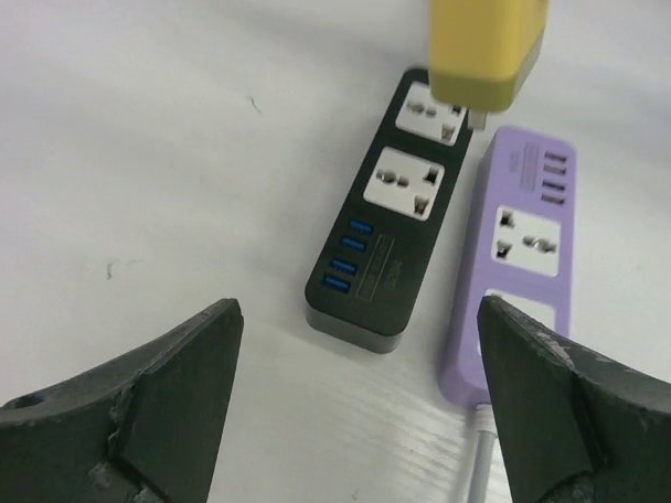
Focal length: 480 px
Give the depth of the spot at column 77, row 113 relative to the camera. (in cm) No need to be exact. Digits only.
30

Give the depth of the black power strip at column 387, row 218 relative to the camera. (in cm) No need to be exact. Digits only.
23

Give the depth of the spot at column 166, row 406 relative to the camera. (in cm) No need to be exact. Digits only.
9

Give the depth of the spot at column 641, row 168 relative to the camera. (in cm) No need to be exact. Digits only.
30

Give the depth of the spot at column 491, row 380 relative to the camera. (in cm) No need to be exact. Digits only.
13

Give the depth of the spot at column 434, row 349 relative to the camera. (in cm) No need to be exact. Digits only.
23

